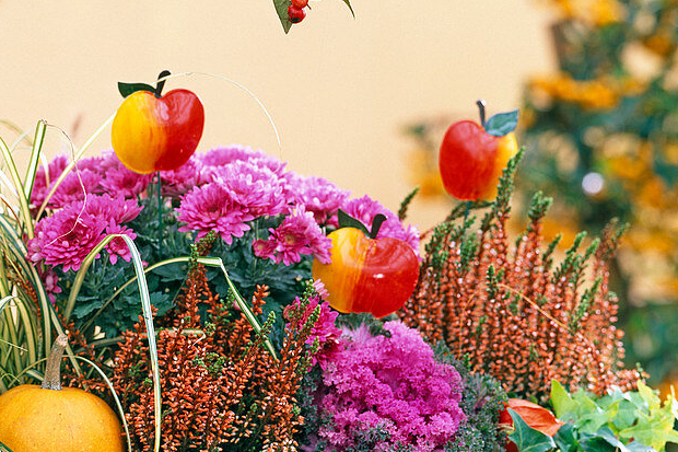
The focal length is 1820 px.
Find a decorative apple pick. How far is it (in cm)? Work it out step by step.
Pixel: (155, 126)
Endpoints: (124, 162), (189, 91)
Size in the image = sqrt((189 - 124)**2 + (162 - 91)**2) = 96 px
True size ~ 7.9 cm
Distance from the camera = focal length * true size / size in the image = 1820 * 7.9 / 96 = 149.8 cm
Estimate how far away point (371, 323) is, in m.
1.539
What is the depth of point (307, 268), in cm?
155.3
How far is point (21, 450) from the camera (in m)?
1.459
